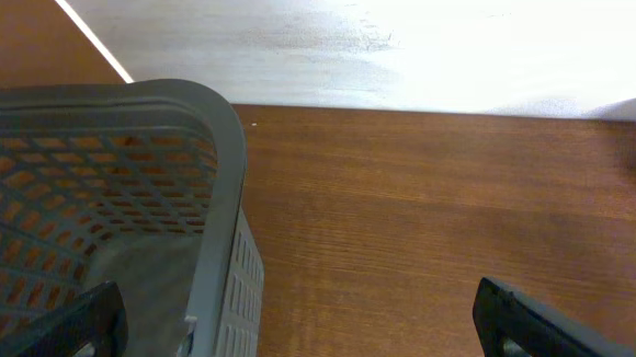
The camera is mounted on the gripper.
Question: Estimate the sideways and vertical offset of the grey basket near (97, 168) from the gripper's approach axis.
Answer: 204 mm left and 77 mm down

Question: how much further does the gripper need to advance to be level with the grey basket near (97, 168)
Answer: 246 mm

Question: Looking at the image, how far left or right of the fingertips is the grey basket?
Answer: 204 mm left

